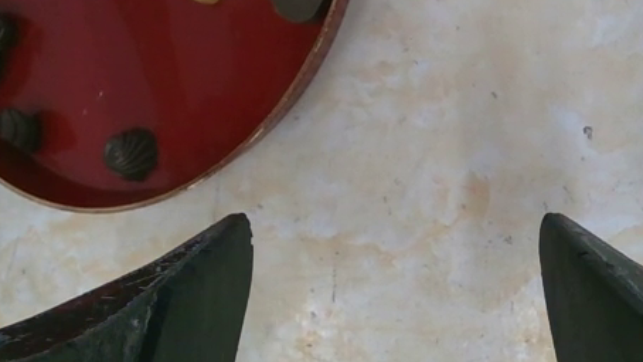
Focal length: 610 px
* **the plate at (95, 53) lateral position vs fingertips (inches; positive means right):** -7
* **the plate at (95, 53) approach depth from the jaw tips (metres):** 0.19
